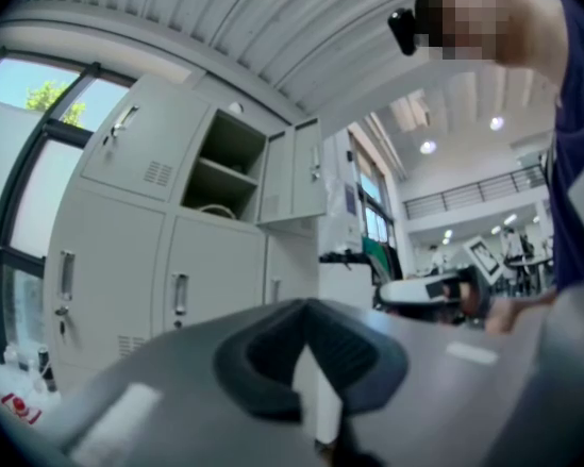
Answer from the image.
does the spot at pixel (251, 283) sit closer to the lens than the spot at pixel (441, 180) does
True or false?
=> True.
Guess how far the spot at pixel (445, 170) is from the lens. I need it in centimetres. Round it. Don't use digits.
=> Four hundred fourteen centimetres.
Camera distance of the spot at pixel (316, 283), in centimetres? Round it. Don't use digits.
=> Seventy centimetres.
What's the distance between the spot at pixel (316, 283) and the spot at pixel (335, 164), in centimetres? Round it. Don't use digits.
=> One hundred eighty-nine centimetres.
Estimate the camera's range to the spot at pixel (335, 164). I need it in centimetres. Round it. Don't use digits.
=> Two hundred seven centimetres.
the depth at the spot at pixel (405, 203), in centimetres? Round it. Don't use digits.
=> Five hundred fifty-one centimetres.
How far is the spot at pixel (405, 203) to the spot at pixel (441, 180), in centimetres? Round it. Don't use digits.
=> One hundred sixty-nine centimetres.
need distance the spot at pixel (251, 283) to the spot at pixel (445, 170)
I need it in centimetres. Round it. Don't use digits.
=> Seven hundred twenty centimetres.
